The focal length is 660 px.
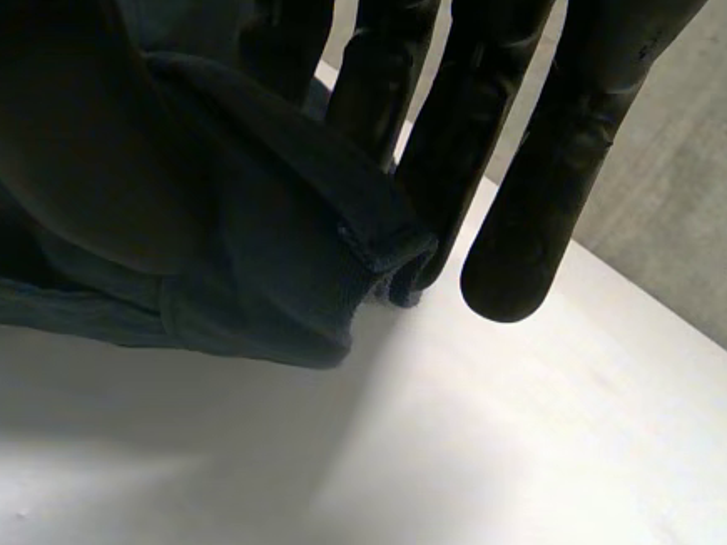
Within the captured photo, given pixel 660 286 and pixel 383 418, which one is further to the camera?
pixel 660 286

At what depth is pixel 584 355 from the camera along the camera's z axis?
413 mm

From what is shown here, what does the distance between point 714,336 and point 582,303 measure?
179 mm

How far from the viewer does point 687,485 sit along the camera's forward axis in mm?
336

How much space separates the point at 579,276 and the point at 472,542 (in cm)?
37.5

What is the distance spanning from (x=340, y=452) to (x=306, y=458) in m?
0.015

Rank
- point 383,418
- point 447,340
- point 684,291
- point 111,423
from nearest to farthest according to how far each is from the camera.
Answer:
1. point 111,423
2. point 383,418
3. point 447,340
4. point 684,291

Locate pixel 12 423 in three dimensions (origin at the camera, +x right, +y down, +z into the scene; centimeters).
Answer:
(-10.0, 4.3, 17.7)

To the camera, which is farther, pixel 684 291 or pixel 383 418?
pixel 684 291

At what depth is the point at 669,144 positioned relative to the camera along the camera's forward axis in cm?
61.4

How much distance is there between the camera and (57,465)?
0.570 ft

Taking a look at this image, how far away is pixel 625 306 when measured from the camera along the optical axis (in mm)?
552

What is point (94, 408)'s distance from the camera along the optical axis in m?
0.195

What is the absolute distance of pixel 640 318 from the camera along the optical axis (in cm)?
54.5

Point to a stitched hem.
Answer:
[343,224]

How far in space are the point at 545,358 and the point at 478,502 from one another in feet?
0.503

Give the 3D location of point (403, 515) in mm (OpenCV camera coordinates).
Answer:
(13, 82, 220)

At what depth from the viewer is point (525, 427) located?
0.306m
